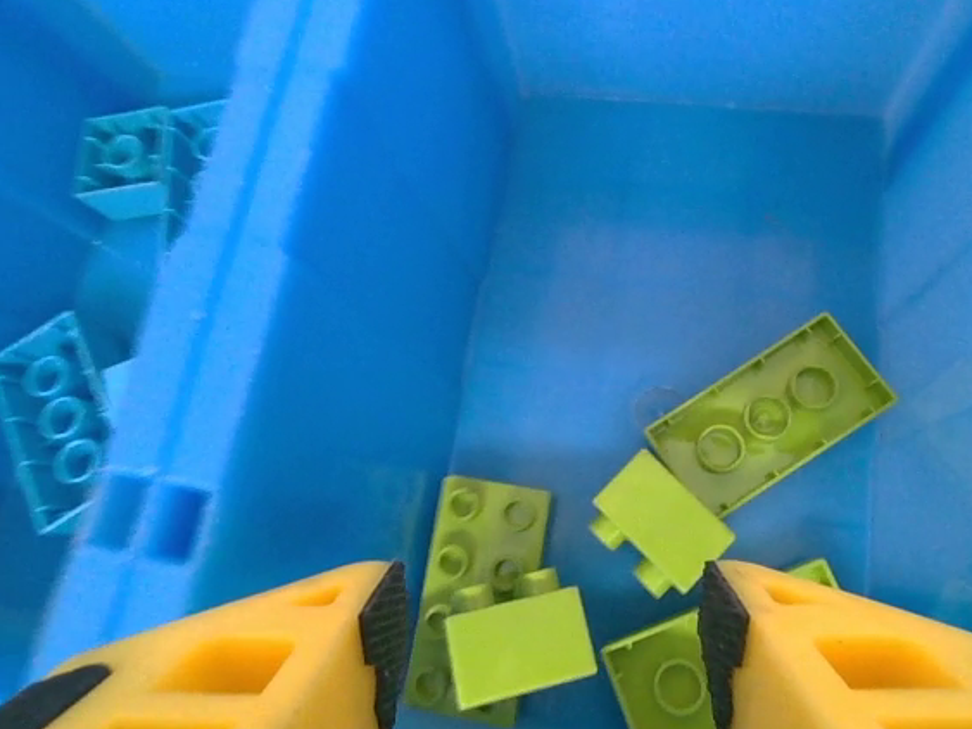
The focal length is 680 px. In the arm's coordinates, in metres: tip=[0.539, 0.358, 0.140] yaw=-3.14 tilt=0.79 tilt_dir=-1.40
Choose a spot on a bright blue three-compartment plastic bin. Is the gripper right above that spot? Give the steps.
Bright blue three-compartment plastic bin: at (337, 223)
Where the gripper would land: (614, 577)
Error right in the picture ≈ -0.044 m
Error up in the picture ≈ 0.067 m
Picture right, in the arm's axes = (cos(yaw), sin(yaw)) = (cos(-3.14), sin(-3.14)) = (-1.000, -0.002)
Picture up, in the arm's axes = (-sin(yaw), cos(yaw)) = (0.002, -1.000)
Move = error right × picture right + error up × picture up = -0.044 × (-1.000, -0.002) + 0.067 × (0.002, -1.000) = (0.044, -0.067) m
Goal = tip + move = (0.539, 0.358) + (0.044, -0.067) = (0.583, 0.291) m
Length of the move = √(0.044² + (-0.067)²) = 0.080 m
Lined up (within 0.02 m)? 0.080 ≥ 0.02, so no
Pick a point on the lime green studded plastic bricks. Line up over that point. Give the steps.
Lime green studded plastic bricks: at (769, 413)
Where the gripper would land: (614, 577)
Error right in the picture ≈ 0.046 m
Error up in the picture ≈ 0.044 m
Picture right, in the arm's axes = (cos(yaw), sin(yaw)) = (cos(-3.14), sin(-3.14)) = (-1.000, -0.002)
Picture up, in the arm's axes = (-sin(yaw), cos(yaw)) = (0.002, -1.000)
Move = error right × picture right + error up × picture up = 0.046 × (-1.000, -0.002) + 0.044 × (0.002, -1.000) = (-0.046, -0.044) m
Goal = tip + move = (0.539, 0.358) + (-0.046, -0.044) = (0.493, 0.314) m
Length of the move = √((-0.046)² + (-0.044)²) = 0.064 m
Lined up before moving (within 0.02 m)? 0.064 ≥ 0.02, so no
